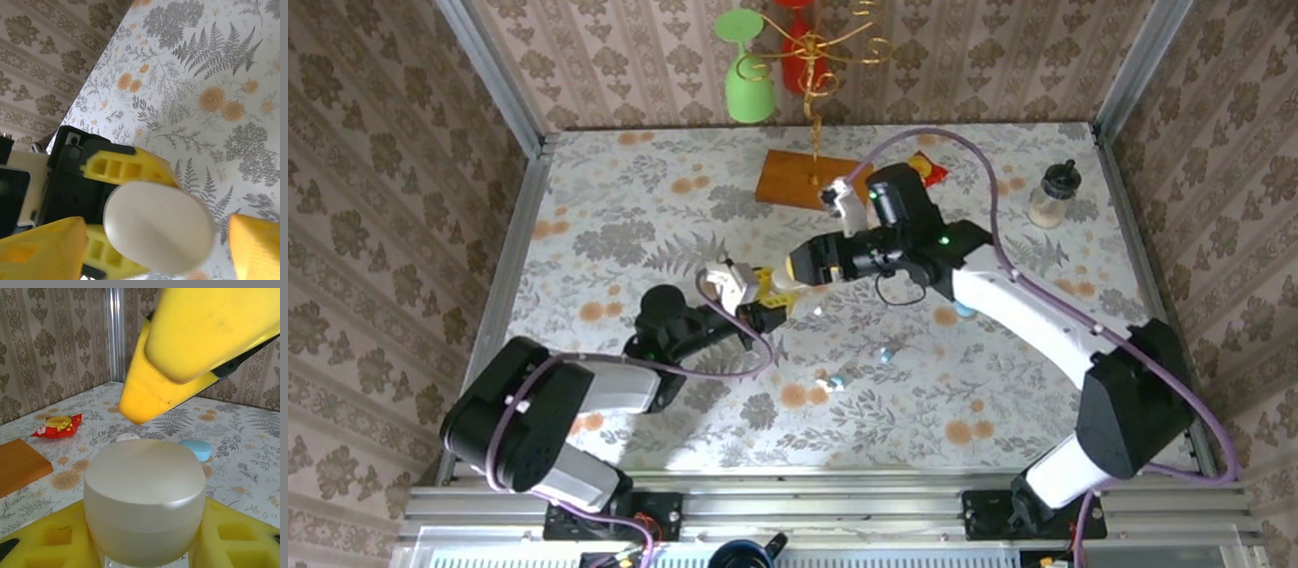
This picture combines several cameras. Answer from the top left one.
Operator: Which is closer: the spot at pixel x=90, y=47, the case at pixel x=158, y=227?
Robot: the case at pixel x=158, y=227
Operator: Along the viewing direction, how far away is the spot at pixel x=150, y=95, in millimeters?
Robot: 422 millimeters
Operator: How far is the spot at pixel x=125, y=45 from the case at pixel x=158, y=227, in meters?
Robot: 0.487 meters
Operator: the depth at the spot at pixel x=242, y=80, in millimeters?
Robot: 306 millimeters
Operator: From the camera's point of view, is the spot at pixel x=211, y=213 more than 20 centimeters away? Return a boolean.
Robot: false
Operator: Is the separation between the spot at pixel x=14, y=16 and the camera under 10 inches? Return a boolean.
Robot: false
